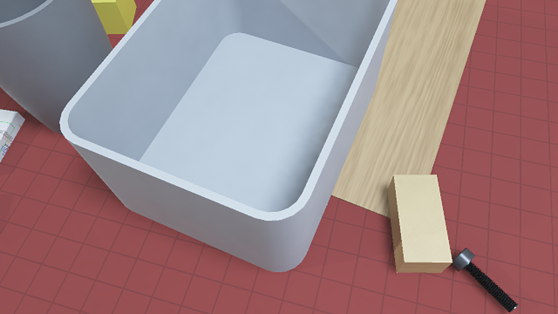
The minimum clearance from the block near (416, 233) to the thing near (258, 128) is 36 mm.
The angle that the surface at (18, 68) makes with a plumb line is 1°.
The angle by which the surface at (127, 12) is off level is 90°.
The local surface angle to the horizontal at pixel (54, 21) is 90°.
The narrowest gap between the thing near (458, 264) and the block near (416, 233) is 5 mm.
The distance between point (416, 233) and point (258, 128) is 141 mm.
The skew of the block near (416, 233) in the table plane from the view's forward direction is 5°.
